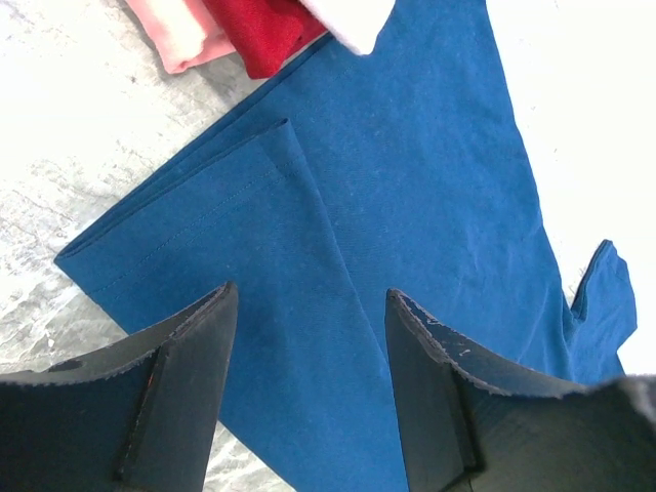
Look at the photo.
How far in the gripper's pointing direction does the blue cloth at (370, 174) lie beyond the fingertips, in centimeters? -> The blue cloth at (370, 174) is 12 cm ahead.
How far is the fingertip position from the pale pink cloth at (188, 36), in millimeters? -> Around 117 mm to the pale pink cloth at (188, 36).
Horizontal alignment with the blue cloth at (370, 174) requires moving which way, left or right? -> Easy: right.
